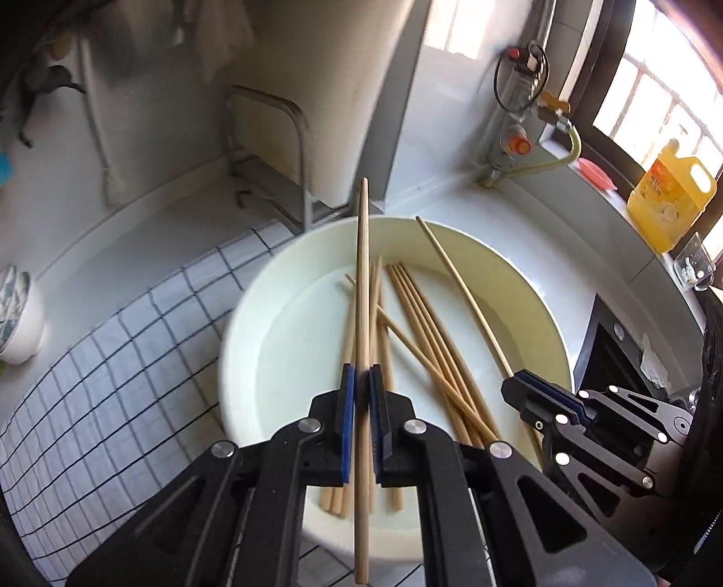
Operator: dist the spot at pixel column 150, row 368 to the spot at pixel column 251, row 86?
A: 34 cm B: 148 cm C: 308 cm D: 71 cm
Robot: A: 34 cm
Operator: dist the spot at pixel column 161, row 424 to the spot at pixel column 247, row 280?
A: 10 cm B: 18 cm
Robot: B: 18 cm
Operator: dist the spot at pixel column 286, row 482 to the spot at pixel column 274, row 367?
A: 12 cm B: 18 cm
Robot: B: 18 cm
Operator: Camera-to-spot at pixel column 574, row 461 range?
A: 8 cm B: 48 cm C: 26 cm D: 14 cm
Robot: A: 8 cm
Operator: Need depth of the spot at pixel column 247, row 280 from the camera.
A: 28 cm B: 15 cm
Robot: A: 28 cm
